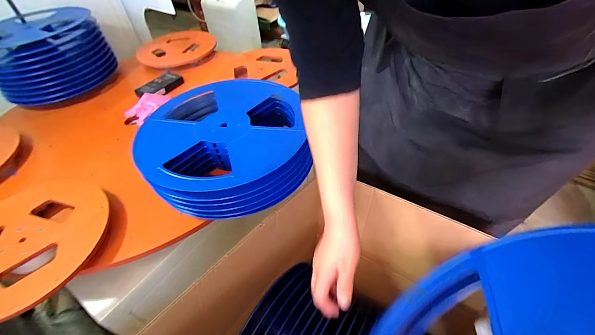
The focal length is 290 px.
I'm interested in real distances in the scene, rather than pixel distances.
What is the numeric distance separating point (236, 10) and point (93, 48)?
42.40 inches

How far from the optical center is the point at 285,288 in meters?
0.595

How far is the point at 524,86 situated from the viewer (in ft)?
1.216

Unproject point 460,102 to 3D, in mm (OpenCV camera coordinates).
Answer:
(254, -102, 459)

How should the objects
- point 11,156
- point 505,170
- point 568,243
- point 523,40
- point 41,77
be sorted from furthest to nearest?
point 41,77
point 11,156
point 505,170
point 568,243
point 523,40

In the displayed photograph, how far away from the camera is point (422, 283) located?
0.337m

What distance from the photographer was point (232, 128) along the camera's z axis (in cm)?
54.5

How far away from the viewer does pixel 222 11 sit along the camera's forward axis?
1668 millimetres

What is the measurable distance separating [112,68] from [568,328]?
1.124 meters

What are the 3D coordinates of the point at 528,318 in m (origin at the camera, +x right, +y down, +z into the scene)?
(0.182, 0.119, 0.232)

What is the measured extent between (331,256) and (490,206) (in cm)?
29.3

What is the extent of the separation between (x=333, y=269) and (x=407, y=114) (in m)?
0.308

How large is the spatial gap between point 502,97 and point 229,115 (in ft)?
1.446

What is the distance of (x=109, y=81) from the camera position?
912 millimetres

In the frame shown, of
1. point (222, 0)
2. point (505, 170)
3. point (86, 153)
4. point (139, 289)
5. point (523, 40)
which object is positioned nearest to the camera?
point (523, 40)

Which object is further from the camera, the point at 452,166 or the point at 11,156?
the point at 11,156

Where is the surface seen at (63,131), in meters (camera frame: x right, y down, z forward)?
(-0.646, -0.100, 0.811)

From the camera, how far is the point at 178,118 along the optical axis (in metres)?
0.620

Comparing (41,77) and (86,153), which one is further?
(86,153)

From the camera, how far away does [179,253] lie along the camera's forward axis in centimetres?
63.9

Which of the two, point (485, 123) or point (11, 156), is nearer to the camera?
point (485, 123)

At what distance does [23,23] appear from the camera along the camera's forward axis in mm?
841

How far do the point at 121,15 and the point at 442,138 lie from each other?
1153 mm
